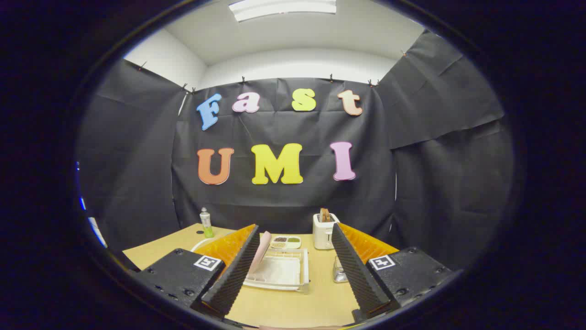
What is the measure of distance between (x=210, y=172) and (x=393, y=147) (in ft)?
4.429

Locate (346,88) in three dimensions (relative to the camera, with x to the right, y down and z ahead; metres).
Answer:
(0.426, -0.805, 1.043)

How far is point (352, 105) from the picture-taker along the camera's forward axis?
101.5 cm

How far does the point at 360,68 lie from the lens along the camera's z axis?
1081 millimetres

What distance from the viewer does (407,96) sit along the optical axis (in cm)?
66.0

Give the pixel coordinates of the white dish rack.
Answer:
(293, 279)

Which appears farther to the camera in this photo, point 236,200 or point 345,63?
point 345,63

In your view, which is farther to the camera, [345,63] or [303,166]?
[345,63]

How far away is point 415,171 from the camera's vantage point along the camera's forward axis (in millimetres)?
709

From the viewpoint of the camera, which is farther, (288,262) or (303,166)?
(303,166)

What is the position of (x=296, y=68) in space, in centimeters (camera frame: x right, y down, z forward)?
(-0.7, -106.8, 106.3)

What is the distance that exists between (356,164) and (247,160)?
74.8 centimetres

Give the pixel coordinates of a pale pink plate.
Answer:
[259, 252]

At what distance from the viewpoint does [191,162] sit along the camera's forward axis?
2.988ft

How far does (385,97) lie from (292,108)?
0.792 metres

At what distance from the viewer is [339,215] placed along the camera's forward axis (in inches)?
37.07

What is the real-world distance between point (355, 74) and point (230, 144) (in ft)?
4.466

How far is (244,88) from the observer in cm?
100.1

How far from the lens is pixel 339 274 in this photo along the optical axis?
1.114 ft
